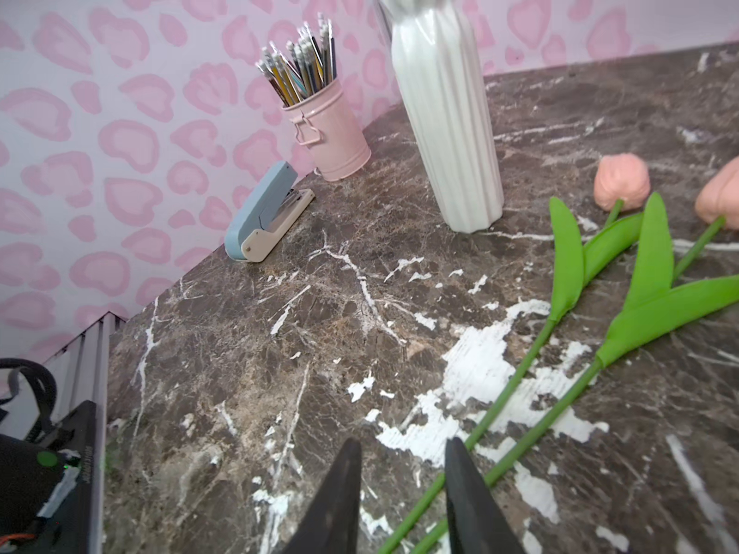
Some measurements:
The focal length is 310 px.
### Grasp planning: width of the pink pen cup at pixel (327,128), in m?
Looks like 0.09 meters.

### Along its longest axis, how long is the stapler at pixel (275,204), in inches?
close to 6 inches

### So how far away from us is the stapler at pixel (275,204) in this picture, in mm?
It's about 435 millimeters away.

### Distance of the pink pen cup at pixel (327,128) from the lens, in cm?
Roughly 45 centimeters from the viewpoint.

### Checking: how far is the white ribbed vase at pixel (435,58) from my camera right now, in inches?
8 inches or so.

